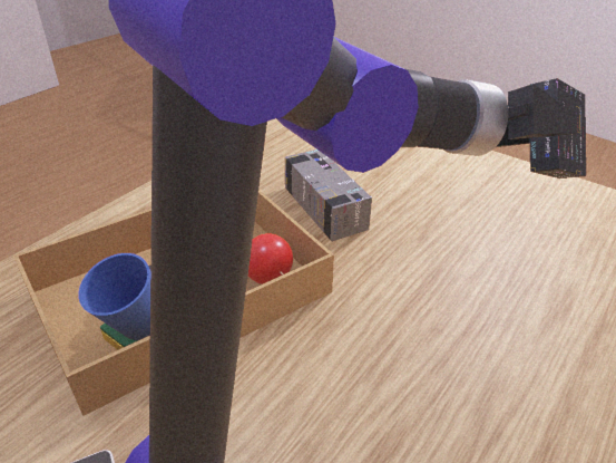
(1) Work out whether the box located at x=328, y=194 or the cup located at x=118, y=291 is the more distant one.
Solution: The box
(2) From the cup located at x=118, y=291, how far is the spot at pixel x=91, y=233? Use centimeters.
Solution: 15.2 centimeters
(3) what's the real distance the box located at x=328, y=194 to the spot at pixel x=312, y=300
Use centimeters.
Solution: 20.0 centimeters
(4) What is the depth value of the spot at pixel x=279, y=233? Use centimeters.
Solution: 90.8 centimeters
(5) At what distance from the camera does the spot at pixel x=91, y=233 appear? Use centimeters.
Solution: 83.2 centimeters
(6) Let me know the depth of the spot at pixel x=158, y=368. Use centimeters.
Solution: 36.8 centimeters
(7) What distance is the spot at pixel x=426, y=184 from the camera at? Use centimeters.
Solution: 108.4 centimeters
